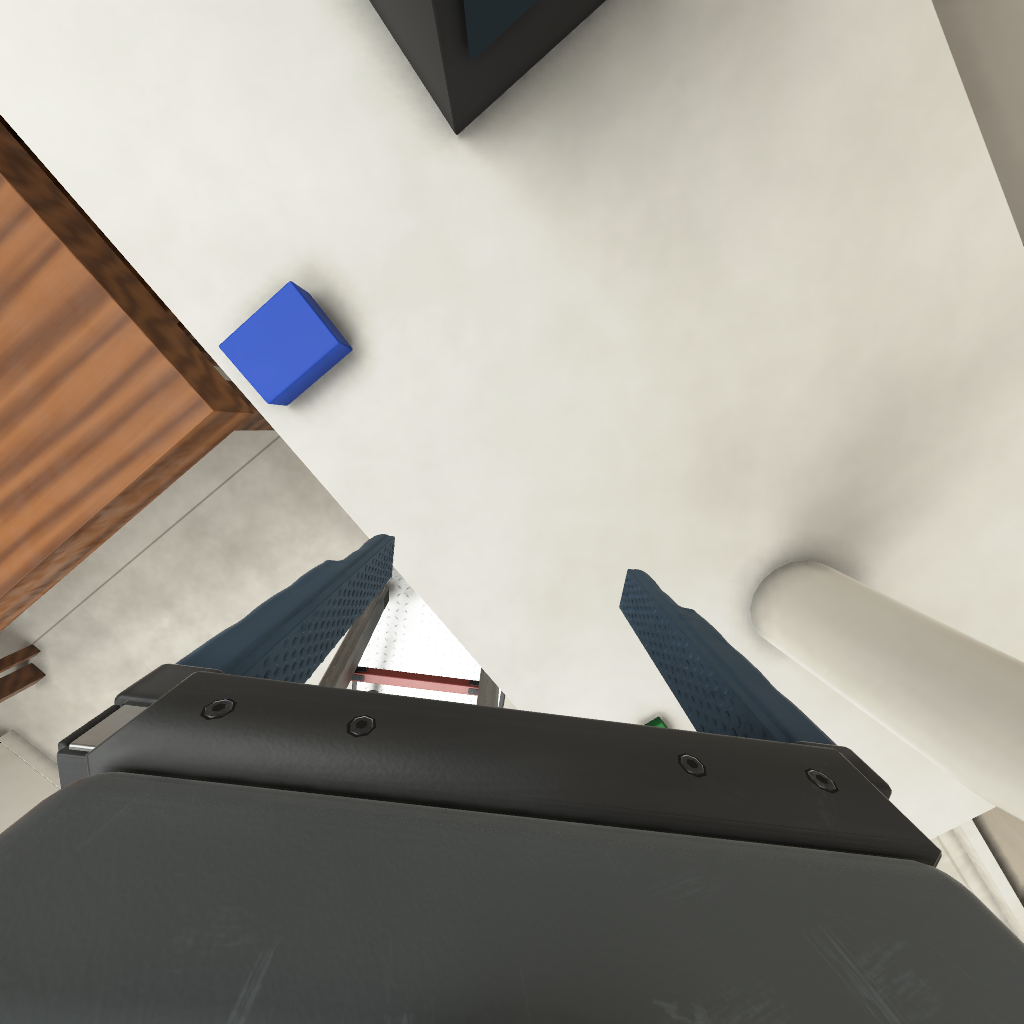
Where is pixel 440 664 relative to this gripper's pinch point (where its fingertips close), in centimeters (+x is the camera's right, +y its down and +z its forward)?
(-24.5, 49.0, 105.9)

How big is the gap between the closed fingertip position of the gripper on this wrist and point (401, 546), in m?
0.28

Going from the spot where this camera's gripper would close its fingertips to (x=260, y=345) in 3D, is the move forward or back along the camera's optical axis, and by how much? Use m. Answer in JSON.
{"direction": "forward", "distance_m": 0.160}

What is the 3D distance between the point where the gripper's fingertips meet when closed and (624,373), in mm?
304

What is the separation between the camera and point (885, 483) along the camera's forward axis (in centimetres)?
43.9

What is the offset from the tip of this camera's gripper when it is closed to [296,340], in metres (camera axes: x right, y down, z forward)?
(-0.213, -0.204, 0.160)

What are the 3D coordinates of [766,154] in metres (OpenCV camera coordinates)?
(0.252, -0.354, 0.365)

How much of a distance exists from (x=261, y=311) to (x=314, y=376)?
7.0 cm

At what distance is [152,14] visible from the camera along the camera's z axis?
0.34 meters

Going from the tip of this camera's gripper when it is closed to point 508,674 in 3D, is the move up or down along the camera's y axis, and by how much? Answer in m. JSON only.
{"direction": "down", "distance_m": 0.183}

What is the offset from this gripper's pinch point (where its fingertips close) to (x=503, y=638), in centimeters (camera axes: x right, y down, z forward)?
(-1.0, 13.1, 27.4)

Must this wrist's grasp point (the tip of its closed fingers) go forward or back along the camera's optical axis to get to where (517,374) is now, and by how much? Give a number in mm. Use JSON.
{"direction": "forward", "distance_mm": 202}

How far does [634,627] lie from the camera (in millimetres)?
185

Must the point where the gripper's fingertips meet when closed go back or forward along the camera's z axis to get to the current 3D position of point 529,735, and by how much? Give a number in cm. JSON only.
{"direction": "back", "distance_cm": 13.9}

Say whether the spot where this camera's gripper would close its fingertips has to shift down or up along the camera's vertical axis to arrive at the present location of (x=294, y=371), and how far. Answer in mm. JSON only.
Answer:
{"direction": "up", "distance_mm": 176}

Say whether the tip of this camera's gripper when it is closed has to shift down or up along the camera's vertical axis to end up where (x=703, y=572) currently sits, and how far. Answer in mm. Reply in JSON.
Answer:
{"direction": "down", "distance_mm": 42}

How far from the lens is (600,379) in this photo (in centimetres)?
41.0

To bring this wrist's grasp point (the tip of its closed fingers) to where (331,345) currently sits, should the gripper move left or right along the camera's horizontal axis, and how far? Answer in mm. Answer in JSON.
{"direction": "left", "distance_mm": 179}

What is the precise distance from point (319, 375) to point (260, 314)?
70 mm

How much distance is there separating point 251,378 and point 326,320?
0.315 ft
